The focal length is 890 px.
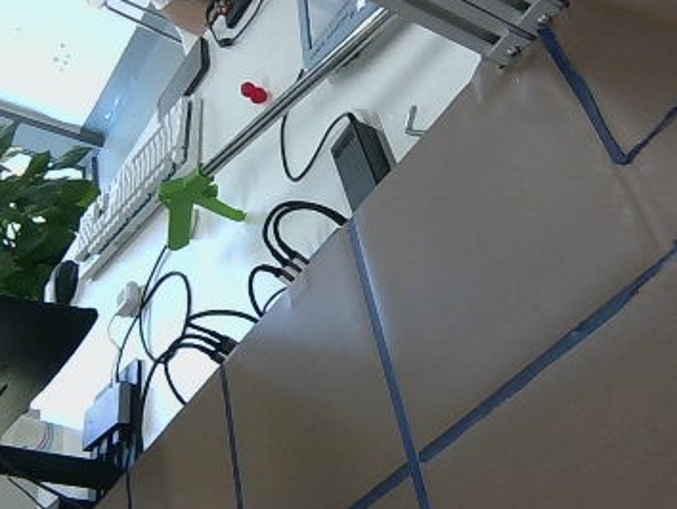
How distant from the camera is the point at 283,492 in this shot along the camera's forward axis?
30.40 inches

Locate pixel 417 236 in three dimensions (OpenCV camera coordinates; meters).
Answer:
(0.062, -0.014, 0.697)

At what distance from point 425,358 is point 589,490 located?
17.6 centimetres

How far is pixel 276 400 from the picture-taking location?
0.82 m

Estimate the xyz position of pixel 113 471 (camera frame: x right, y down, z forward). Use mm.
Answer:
(-305, 295, 1212)

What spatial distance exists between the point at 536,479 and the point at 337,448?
0.22m

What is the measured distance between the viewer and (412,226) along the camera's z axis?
70.7 centimetres

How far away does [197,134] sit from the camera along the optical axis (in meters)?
1.30

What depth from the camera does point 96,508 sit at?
3.668 feet

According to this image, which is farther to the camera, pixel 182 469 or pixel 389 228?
pixel 182 469

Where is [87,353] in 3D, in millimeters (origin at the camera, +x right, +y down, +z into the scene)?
(-420, 164, 1485)

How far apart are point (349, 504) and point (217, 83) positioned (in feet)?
2.55

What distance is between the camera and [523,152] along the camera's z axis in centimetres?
62.1

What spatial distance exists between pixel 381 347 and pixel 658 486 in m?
0.27

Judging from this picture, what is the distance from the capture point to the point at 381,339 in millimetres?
708

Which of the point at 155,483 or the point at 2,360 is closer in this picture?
the point at 155,483

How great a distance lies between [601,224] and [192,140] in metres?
0.85

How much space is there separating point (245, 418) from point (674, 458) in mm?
471

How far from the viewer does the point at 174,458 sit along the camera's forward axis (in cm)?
96.2

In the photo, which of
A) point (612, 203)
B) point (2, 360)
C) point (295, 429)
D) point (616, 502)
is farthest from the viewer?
point (2, 360)

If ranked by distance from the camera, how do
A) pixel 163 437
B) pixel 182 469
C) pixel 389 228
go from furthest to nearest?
pixel 163 437 > pixel 182 469 > pixel 389 228

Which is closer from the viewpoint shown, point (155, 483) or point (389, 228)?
point (389, 228)

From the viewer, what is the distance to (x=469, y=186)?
0.66 metres
